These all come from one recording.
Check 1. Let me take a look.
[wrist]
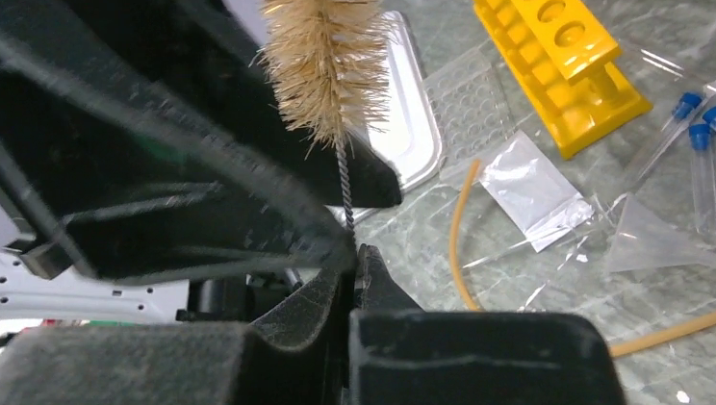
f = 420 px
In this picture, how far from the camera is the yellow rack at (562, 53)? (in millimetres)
300 mm.

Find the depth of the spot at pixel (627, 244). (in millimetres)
313 mm.

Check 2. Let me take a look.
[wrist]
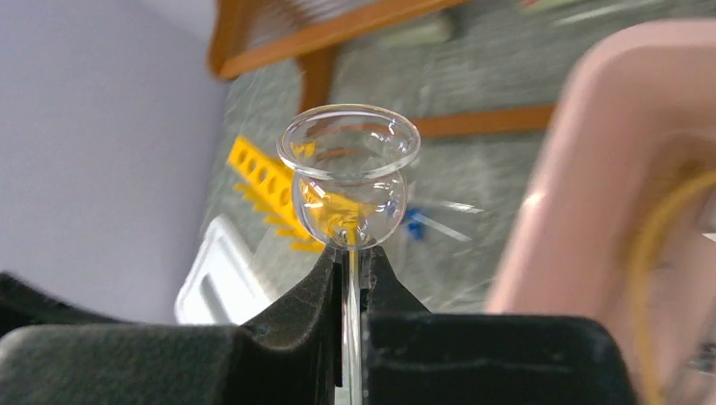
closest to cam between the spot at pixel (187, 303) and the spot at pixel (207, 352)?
The spot at pixel (207, 352).

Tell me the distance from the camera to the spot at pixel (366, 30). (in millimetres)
321 mm.

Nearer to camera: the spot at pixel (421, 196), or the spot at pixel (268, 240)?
The spot at pixel (421, 196).

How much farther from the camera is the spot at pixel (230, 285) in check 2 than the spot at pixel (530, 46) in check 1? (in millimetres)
251 mm.

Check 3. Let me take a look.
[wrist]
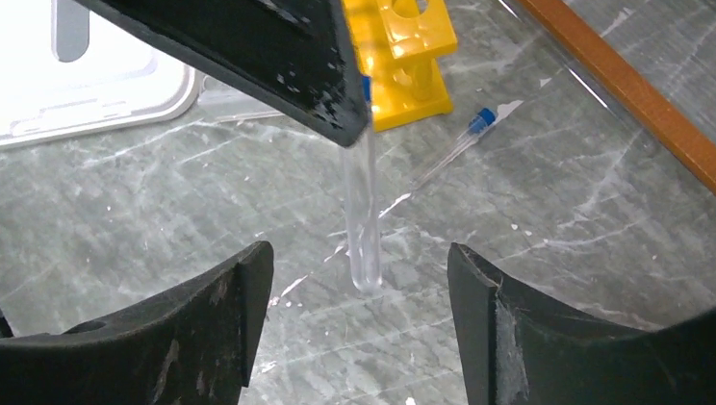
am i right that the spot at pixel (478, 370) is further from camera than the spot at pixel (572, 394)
Yep.

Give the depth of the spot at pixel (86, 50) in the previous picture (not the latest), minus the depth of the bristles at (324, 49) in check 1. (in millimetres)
609 mm.

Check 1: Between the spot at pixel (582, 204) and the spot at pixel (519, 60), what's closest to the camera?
The spot at pixel (582, 204).

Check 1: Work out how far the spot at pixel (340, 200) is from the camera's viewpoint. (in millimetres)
132 mm.

